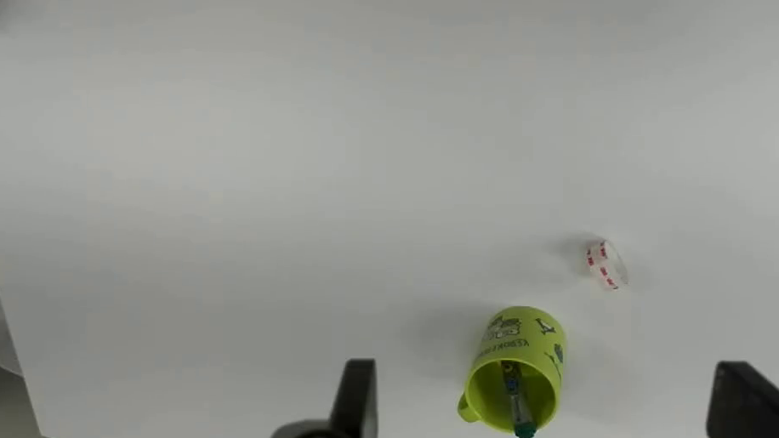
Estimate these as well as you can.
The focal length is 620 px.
Prompt: Camera-wise, the cup or the white table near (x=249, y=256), which is closer?
Response: The cup.

Prompt: width check, the cup vs 1 inch: is it wider
Reply YES or NO.
Response: YES.

Prompt: Compute the real length of the cup. Roughly is fine.
Response: 5 inches.

